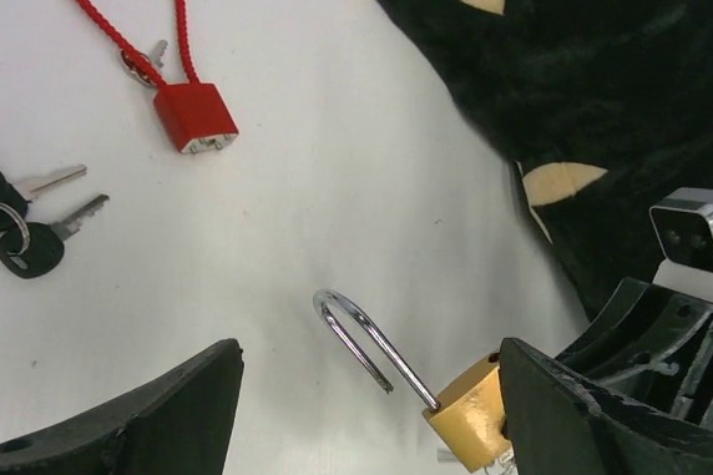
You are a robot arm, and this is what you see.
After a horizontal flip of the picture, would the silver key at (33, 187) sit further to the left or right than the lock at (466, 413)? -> right
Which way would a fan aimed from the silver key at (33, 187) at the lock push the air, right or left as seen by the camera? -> right
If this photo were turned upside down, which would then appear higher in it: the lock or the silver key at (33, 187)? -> the lock
